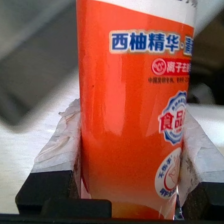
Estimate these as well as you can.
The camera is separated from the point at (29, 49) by 0.41 metres.
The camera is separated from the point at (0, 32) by 0.38 metres.
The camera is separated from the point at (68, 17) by 0.44 metres.
